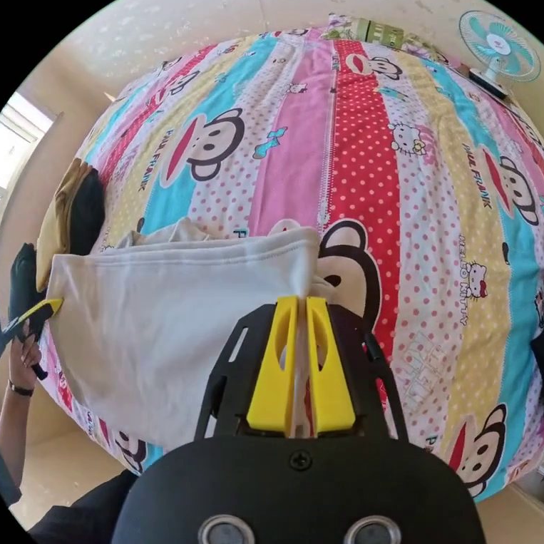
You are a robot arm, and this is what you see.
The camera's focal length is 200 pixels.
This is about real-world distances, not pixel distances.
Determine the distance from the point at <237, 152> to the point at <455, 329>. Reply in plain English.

I'd say 47.6 cm.

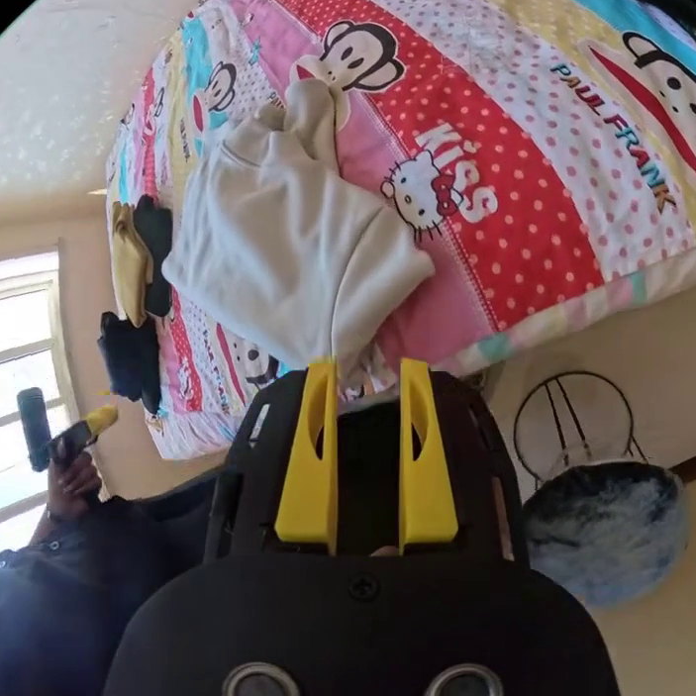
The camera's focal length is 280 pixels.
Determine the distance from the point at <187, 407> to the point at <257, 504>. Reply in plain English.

I'd say 70.9 cm.

